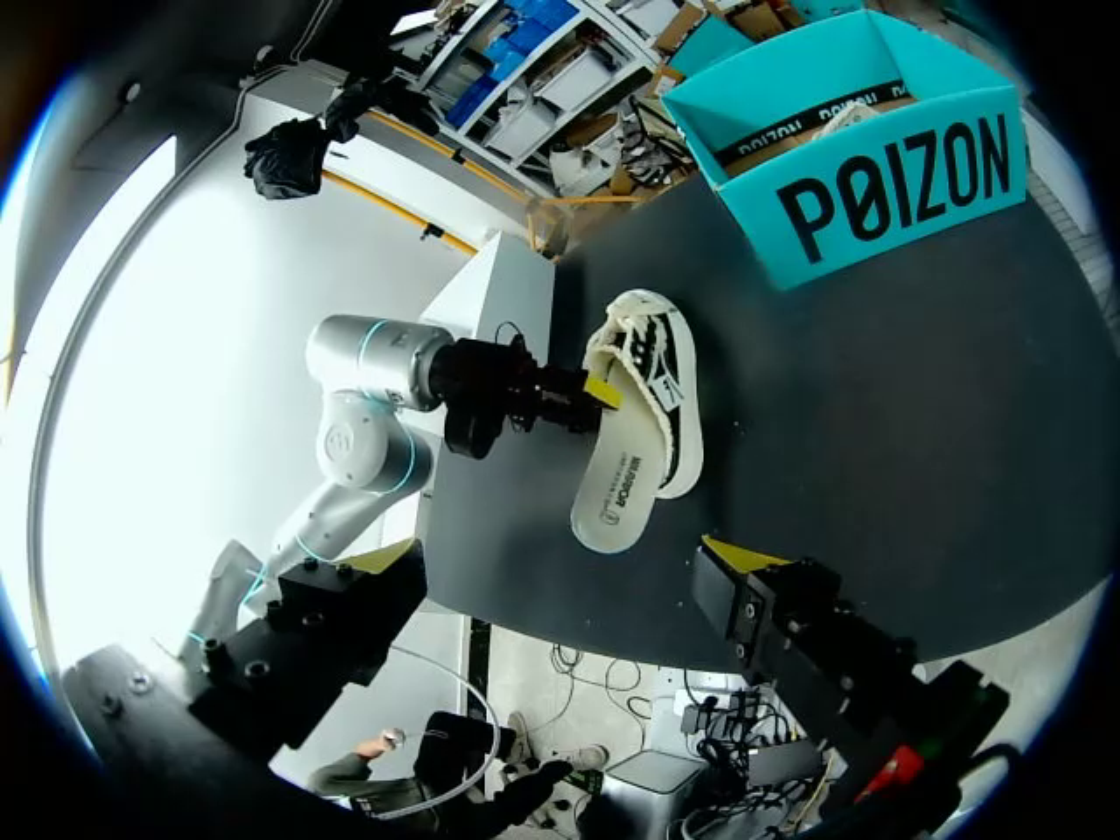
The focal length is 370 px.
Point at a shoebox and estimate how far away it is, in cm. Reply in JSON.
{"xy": [818, 205], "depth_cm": 22.0}
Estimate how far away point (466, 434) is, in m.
0.329
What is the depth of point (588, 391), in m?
0.330
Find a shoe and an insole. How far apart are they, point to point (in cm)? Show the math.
Shoe: at (648, 336), depth ≈ 36.8 cm
Insole: at (613, 506), depth ≈ 30.4 cm
Gap across the image ≈ 16.5 cm
Depth gap = 36.8 - 30.4 = 6.4 cm
Total distance = √(gap across the image² + depth gap²) = √(16.5² + 6.4²) = 17.7 cm
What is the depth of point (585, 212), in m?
2.136
